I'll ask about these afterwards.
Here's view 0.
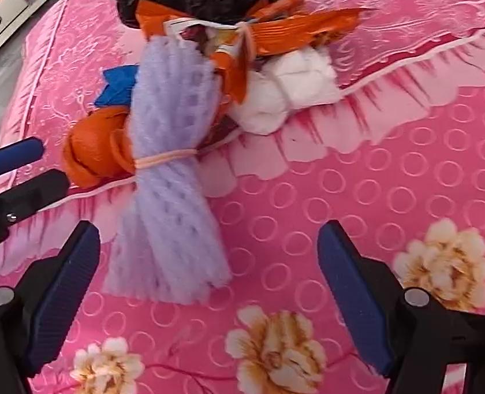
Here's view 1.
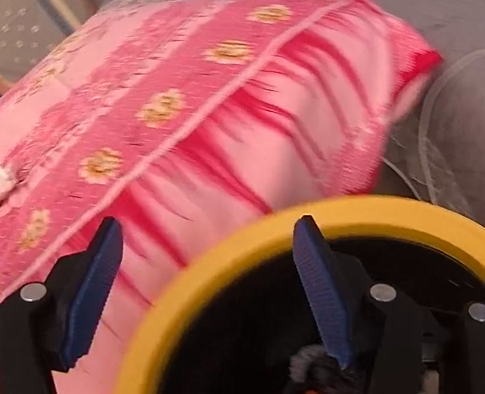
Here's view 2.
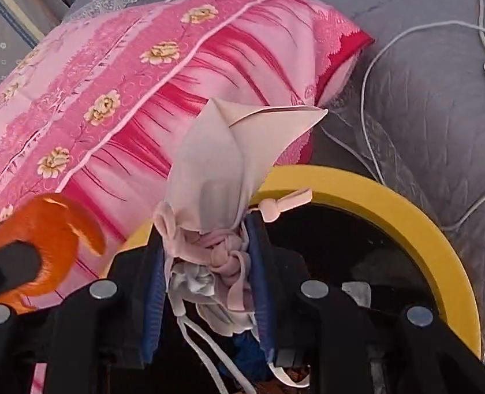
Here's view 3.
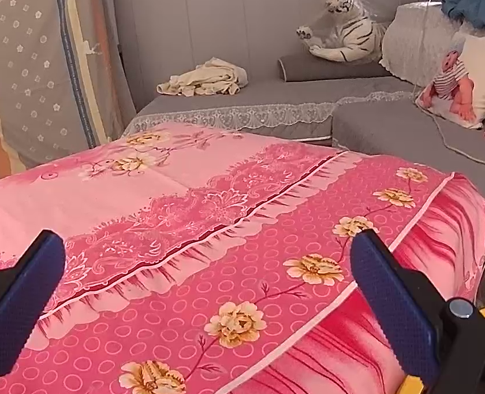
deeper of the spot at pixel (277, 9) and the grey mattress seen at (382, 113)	The spot at pixel (277, 9)
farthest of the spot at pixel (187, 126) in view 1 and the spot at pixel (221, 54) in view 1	The spot at pixel (221, 54) in view 1
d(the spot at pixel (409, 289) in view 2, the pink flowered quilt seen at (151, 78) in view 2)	31 centimeters
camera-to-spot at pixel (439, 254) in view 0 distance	14 centimeters
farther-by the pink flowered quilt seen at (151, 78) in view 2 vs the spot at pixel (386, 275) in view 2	12 centimeters
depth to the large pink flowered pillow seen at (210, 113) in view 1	30 centimeters
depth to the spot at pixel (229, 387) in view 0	14 centimeters
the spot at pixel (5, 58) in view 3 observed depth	178 centimeters
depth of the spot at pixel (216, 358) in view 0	15 centimeters
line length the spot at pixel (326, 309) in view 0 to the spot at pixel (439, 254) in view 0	6 centimeters
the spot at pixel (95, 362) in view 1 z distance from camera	22 centimeters
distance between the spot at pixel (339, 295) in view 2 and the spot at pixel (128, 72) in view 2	36 centimeters
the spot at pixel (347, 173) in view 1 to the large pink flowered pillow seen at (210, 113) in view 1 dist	15 centimeters
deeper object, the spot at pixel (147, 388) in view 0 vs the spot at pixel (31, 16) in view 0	The spot at pixel (31, 16) in view 0
